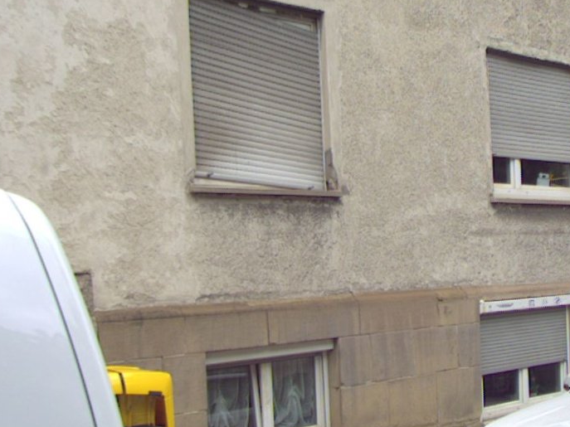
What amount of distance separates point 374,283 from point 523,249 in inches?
93.9

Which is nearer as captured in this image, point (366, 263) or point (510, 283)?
point (366, 263)

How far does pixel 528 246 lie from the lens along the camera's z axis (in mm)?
9564

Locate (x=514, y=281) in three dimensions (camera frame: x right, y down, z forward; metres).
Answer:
(2.69, 0.76, 9.33)

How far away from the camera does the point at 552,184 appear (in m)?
10.1

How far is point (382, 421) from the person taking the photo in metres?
7.93

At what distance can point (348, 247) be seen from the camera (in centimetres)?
796

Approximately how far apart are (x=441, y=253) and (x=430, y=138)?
1172 mm

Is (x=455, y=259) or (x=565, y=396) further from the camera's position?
(x=455, y=259)

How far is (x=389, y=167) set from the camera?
329 inches

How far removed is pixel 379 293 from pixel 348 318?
0.50m

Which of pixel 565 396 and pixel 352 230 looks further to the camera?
pixel 352 230

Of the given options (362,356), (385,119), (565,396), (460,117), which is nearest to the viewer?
(565,396)

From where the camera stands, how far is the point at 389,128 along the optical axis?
27.6 ft

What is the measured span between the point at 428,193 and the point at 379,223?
766 millimetres

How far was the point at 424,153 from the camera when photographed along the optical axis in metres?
8.67

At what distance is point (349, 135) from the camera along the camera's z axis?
8.06m

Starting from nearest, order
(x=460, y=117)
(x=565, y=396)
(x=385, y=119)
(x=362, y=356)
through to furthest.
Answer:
(x=565, y=396) < (x=362, y=356) < (x=385, y=119) < (x=460, y=117)

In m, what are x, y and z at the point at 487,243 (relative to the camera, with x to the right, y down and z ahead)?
(2.32, 0.32, 9.15)

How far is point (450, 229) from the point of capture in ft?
29.0

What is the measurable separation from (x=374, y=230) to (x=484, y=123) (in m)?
2.06

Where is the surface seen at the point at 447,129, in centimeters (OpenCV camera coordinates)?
(179, -86, 889)

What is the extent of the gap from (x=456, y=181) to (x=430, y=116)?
2.49ft
